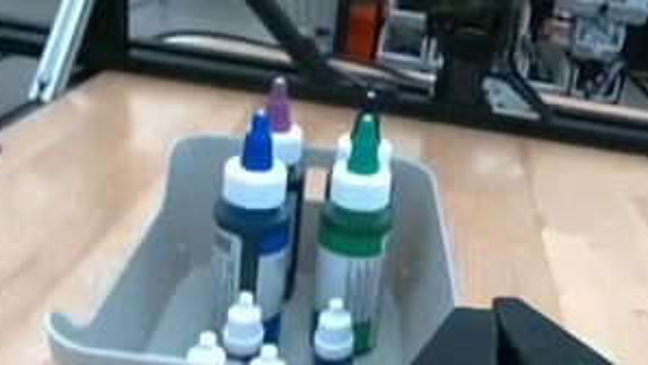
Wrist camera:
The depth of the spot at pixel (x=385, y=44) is 226.4 centimeters.
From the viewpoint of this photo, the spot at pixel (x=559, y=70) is 218.8 centimeters away.
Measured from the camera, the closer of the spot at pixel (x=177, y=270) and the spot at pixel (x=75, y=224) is the spot at pixel (x=177, y=270).
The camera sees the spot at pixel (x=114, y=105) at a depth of 65.3 centimeters.
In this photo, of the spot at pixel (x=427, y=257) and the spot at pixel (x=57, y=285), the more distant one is the spot at pixel (x=57, y=285).
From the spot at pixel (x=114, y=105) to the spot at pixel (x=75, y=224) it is 22.2 centimeters.
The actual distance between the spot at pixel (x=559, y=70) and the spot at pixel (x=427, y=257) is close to 202.2 centimeters.
